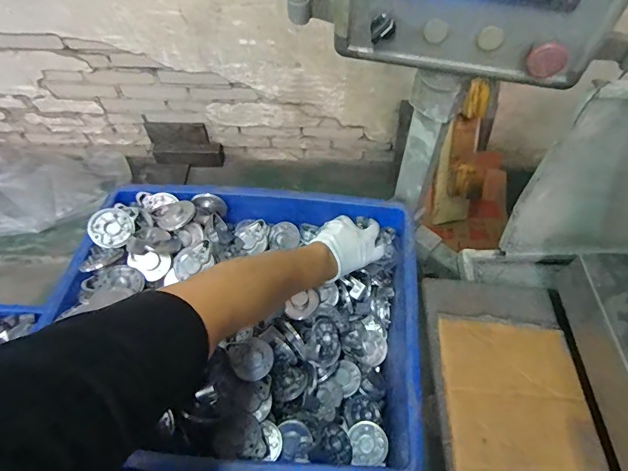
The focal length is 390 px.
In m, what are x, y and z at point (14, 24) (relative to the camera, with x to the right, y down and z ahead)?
(-0.901, -0.635, 1.226)

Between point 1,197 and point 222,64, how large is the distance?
0.983 m

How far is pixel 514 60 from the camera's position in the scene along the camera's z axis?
0.446 metres

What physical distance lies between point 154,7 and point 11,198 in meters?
0.901

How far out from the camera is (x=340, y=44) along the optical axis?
482mm

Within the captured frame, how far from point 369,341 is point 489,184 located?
3.159ft

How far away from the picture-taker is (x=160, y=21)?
3.977 ft

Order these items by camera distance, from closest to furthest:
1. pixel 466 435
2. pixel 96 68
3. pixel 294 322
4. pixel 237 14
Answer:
pixel 466 435
pixel 294 322
pixel 237 14
pixel 96 68

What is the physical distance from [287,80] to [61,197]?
36.93 inches

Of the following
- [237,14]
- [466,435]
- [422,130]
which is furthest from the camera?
[237,14]

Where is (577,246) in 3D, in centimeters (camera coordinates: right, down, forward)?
(38.6, 1.6, 55.9)

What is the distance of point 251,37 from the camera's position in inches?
48.82

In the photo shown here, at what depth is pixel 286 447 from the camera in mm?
573

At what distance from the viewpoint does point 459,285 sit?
0.531 meters

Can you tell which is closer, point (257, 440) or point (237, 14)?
point (257, 440)

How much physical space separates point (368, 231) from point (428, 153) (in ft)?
0.514

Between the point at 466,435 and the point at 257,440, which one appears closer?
the point at 466,435

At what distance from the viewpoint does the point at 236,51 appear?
4.204 ft

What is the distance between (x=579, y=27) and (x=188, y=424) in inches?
25.79

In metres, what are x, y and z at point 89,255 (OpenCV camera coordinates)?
(-0.350, 0.032, 0.631)

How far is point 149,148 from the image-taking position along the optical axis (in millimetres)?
1657

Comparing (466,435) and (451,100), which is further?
(451,100)

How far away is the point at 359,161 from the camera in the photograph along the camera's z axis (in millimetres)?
1687
